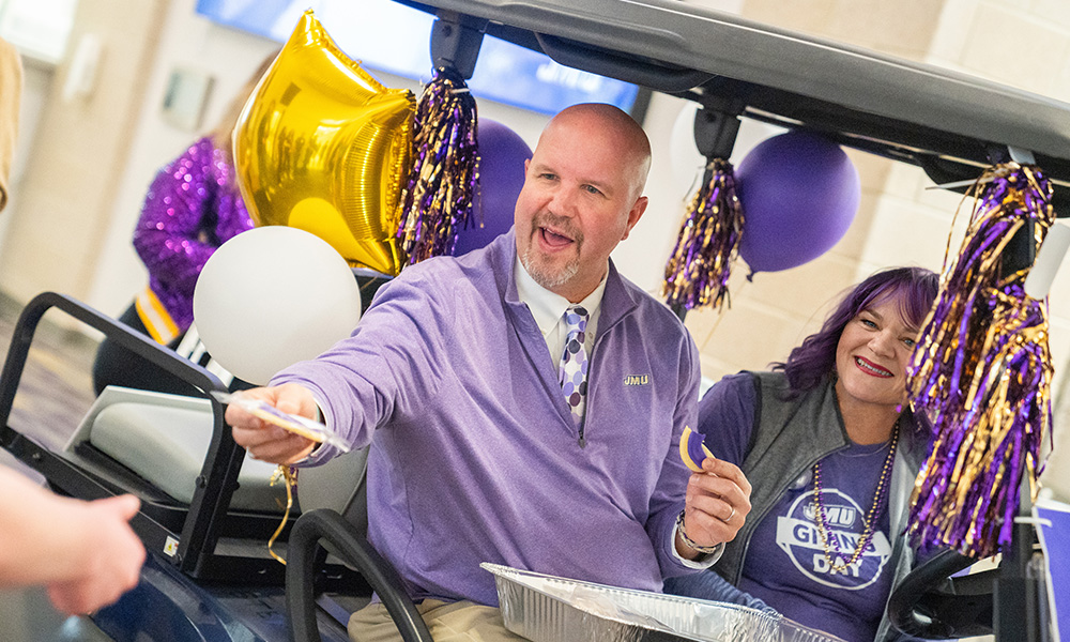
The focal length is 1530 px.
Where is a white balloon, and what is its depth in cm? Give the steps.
Location: (273, 301)
Edge pixels: (198, 329), (350, 271)
Size in pixels = sqrt((350 - 198)^2 + (329 - 271)^2) = 163 px
True size ≈ 24.4 cm
Distance from the camera = focal length * true size / size in pixels = 1530 * 24.4 / 163 = 229.0 cm
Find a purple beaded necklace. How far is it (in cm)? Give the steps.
Location: (867, 520)
Edge pixels: (828, 564), (898, 419)
Size in pixels = sqrt((898 - 828)^2 + (564 - 419)^2) = 161 px
True size ≈ 28.1 cm
Distance from the camera = focal length * true size / size in pixels = 1530 * 28.1 / 161 = 267.0 cm
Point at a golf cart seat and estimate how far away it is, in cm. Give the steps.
Location: (169, 445)
Edge pixels: (90, 409), (285, 499)
Size in pixels = sqrt((285 - 90)^2 + (499 - 409)^2) = 215 px
True size ≈ 35.6 cm
Distance from the camera = focal length * true size / size in pixels = 1530 * 35.6 / 215 = 253.3 cm
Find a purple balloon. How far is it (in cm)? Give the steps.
Location: (795, 200)
Edge pixels: (762, 271), (823, 138)
Size in pixels = sqrt((823 - 762)^2 + (271 - 138)^2) = 146 px
True size ≈ 26.2 cm
Distance from the camera = focal length * true size / size in pixels = 1530 * 26.2 / 146 = 274.6 cm
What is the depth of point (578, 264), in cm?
238.4
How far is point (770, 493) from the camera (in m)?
2.686
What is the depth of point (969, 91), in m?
2.018
